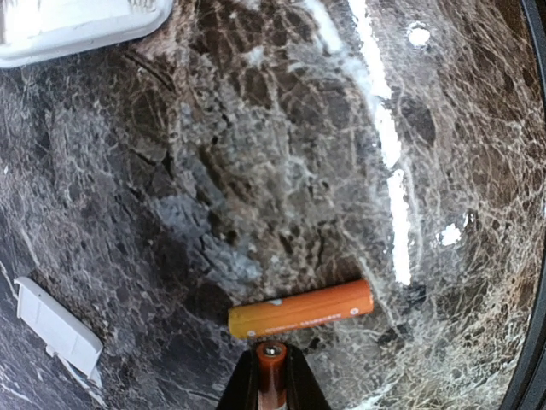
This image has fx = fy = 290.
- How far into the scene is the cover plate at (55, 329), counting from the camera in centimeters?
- 10.0 centimetres
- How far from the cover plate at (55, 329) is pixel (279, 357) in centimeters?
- 10.0 centimetres
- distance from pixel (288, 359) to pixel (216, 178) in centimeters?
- 6.0 centimetres
